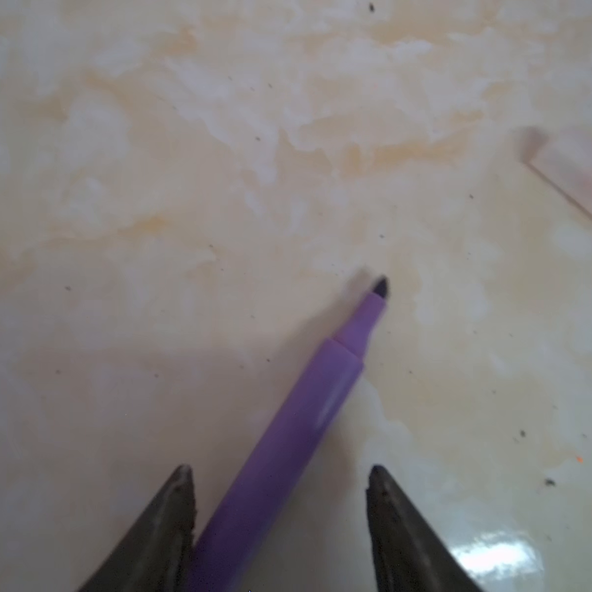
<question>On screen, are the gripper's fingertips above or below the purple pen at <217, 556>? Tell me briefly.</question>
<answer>The gripper's fingertips appear above the purple pen at <217, 556> in the 2D image.</answer>
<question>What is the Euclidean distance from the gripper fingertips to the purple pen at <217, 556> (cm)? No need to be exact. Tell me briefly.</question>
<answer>About 2 cm straight-line.</answer>
